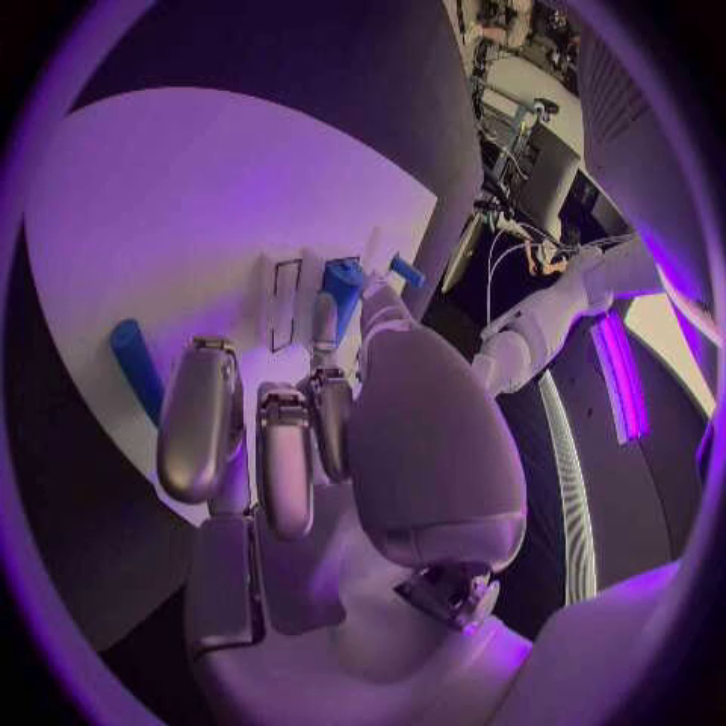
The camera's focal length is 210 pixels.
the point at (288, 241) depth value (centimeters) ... 11
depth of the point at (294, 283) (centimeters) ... 12
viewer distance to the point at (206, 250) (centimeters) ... 8
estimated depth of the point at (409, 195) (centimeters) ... 20
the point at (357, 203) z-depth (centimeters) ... 14
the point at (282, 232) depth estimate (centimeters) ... 11
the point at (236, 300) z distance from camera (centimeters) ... 10
